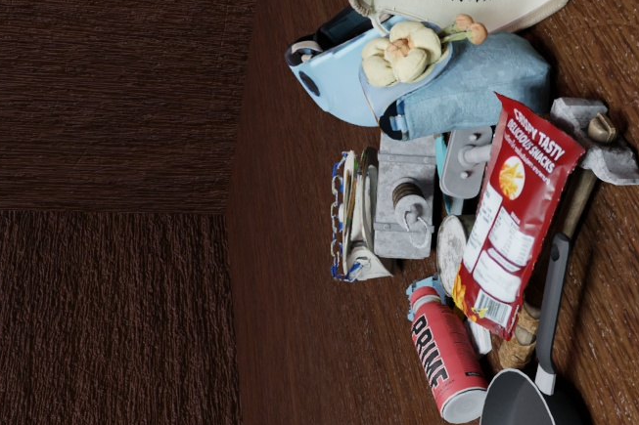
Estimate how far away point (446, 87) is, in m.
0.847
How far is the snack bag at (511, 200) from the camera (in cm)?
82.7
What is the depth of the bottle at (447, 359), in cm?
105.9
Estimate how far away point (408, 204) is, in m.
1.057
